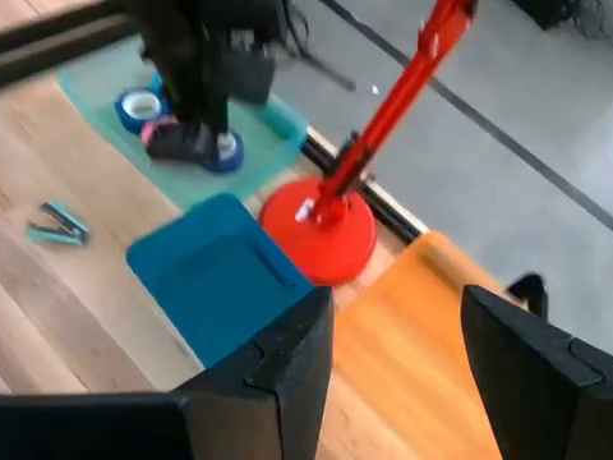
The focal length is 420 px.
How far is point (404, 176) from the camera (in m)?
1.685
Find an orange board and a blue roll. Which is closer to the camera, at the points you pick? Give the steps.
Orange board: at (400, 357), depth ≈ 47.2 cm
Blue roll: at (142, 107), depth ≈ 54.1 cm
Comparison: 47.2 < 54.1
Answer: orange board
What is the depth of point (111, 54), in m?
0.592
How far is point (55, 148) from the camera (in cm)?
51.2
